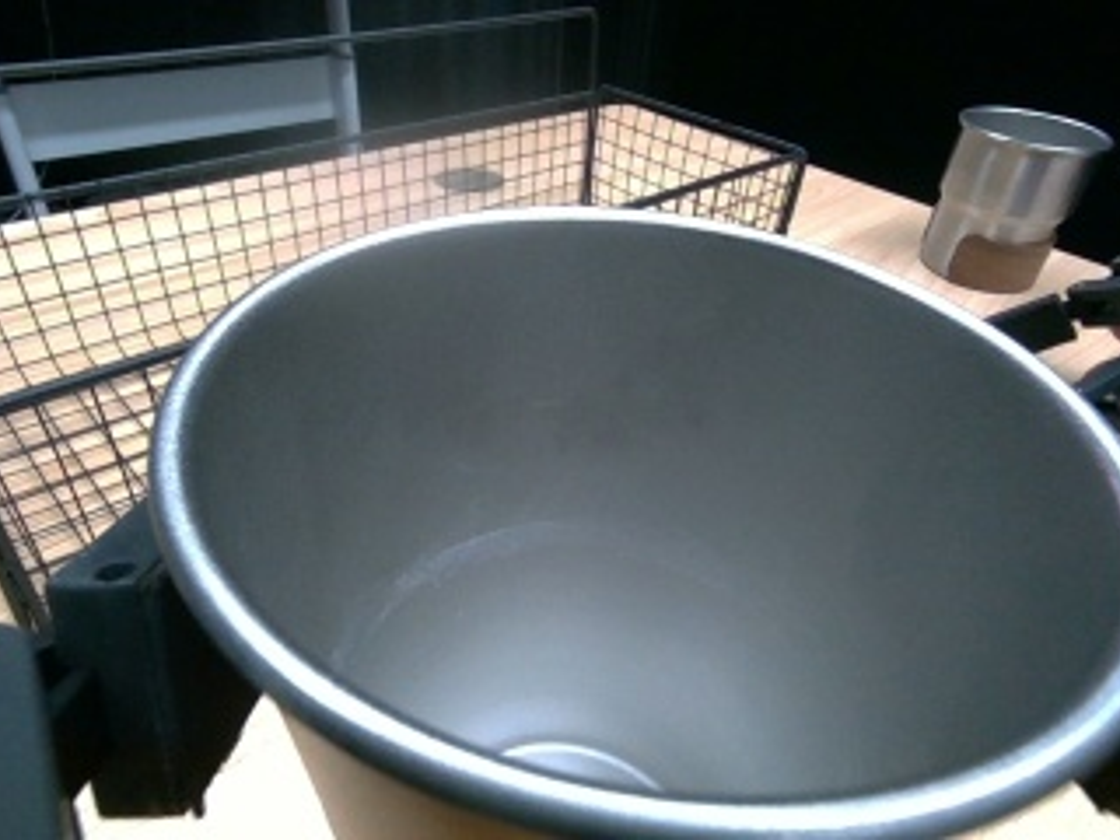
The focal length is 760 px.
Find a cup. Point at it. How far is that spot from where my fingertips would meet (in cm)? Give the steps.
Where the fingertips would meet: pixel (604, 471), depth ≈ 11.4 cm
Cup: pixel (1027, 152), depth ≈ 39.7 cm
Forward = object depth - fingertip depth = 39.7 - 11.4 = 28.3 cm
Right of the fingertips ≈ 24.7 cm
Down from the fingertips ≈ -14.9 cm
Distance = √(forward² + right² + down²) = √(28.3² + 24.7² + (-14.9)²) = 40.4 cm
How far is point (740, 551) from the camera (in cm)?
11.6
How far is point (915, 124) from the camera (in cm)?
113.3
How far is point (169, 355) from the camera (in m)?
0.20
